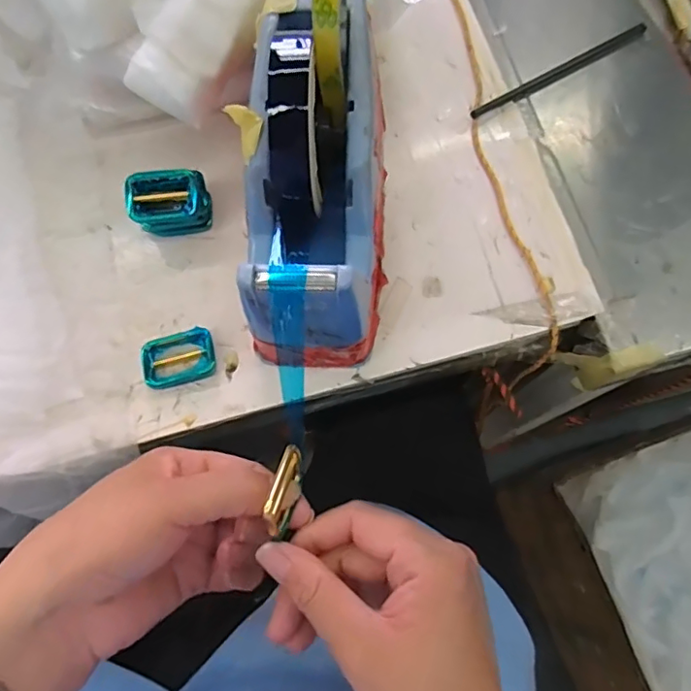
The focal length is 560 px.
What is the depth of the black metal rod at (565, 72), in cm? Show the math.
Edge pixels: (471, 118), (647, 27)
Actual size ≈ 14.0 cm
Apparent size = √((647 - 471)² + (118 - 27)²) = 198 px
Depth = focal length × actual size / apparent size = 560 × 14.0 / 198 = 39.6 cm
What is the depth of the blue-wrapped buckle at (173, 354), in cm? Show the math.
Edge pixels: (142, 370), (214, 348)
Actual size ≈ 4.7 cm
Apparent size = √((214 - 142)² + (370 - 348)²) = 75 px
Depth = focal length × actual size / apparent size = 560 × 4.7 / 75 = 35.1 cm
